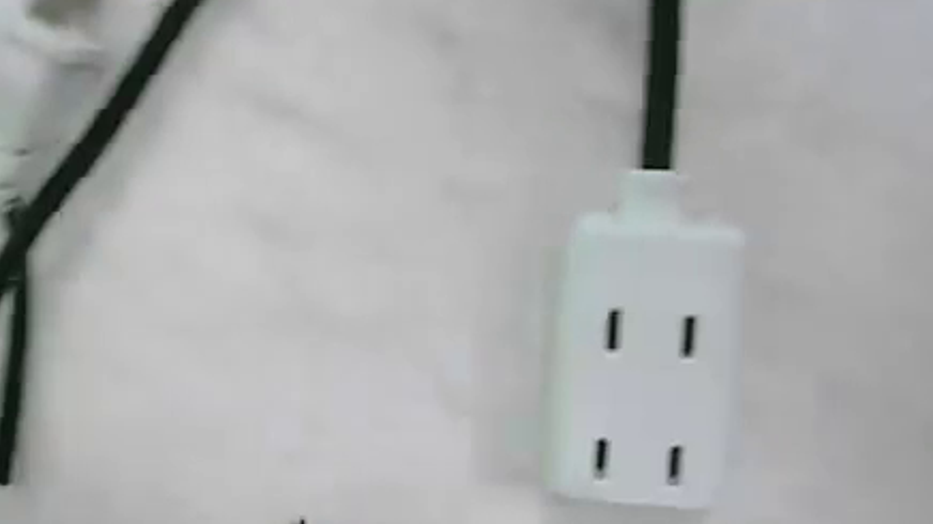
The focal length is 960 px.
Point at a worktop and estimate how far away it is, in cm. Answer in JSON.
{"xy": [369, 191], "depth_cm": 18.2}
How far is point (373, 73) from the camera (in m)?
0.178
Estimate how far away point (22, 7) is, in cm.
18.7
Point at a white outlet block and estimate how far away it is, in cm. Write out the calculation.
Position in the image: (645, 368)
Endpoints: (629, 502), (658, 172)
Size in the image = √((658 - 629)² + (502 - 172)²) = 331 px
Real size ≈ 6.1 cm
Depth = focal length × real size / size in the image = 960 × 6.1 / 331 = 17.7 cm
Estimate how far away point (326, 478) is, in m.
0.194
